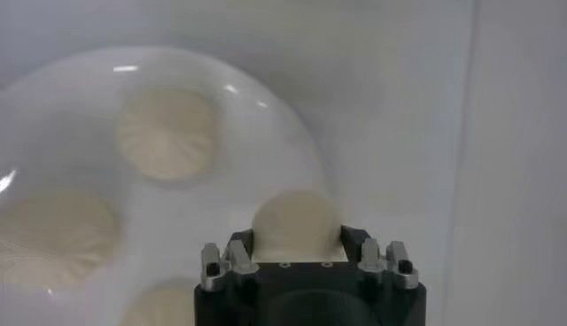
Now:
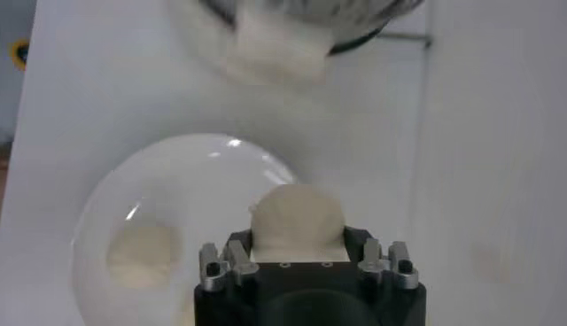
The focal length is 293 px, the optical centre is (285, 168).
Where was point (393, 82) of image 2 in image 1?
out of view
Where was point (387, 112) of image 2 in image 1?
[432, 40]
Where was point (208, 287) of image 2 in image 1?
on the gripper
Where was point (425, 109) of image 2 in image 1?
[482, 39]
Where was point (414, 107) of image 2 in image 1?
[467, 36]
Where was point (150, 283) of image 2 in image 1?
[69, 285]
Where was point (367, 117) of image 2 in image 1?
[404, 44]
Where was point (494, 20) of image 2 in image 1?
out of view
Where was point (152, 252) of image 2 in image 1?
[72, 236]
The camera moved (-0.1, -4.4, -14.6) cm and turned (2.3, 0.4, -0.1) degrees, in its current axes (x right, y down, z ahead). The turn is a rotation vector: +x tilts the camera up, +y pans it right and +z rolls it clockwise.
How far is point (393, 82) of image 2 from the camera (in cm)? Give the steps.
Same point in image 1: out of view, so can't triangulate
Estimated depth ≈ 51.2 cm
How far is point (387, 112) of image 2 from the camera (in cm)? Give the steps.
Same point in image 1: (432, 40)
Lens distortion: small
With the camera's turn undone = (432, 40) rotated by (-2.3, -0.4, 0.1) degrees = (427, 54)
Shift in y = 54 − 112 = -58 px
Pixels from centre = 54 − 168 = -114 px
Depth = (focal length × move down − pixels from centre × move ahead) ÷ shift = (293 × (-4.4) − (-114) × (-14.6)) ÷ (-58) = (-1289.2 − 1664.4) ÷ (-58) = -2953.6 ÷ (-58) = 50.9 cm
